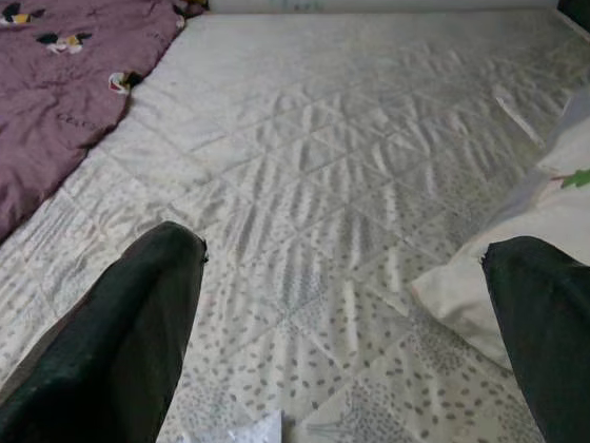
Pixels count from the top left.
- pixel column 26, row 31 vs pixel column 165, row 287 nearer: Pixel column 165, row 287
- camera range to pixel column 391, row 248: 55.8 cm
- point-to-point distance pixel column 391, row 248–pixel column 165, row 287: 50.4 cm
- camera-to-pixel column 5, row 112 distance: 87.2 cm
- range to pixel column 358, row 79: 94.7 cm
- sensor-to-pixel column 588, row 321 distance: 6.6 cm
